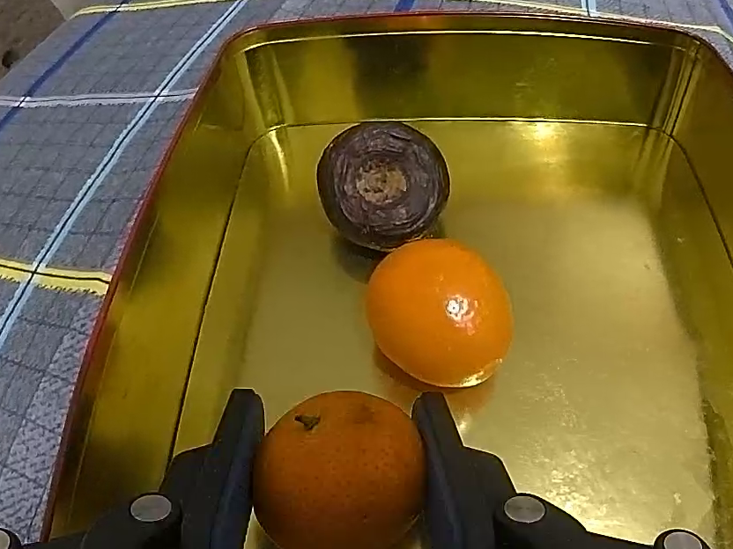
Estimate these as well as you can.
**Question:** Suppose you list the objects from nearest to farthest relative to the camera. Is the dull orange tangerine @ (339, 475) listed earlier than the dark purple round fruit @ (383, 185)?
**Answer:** Yes

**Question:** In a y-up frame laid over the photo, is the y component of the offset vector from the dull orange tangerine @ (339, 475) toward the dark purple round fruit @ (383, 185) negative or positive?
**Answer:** Positive

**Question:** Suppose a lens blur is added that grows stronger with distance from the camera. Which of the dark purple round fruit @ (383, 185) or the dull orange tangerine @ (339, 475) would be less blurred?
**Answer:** The dull orange tangerine

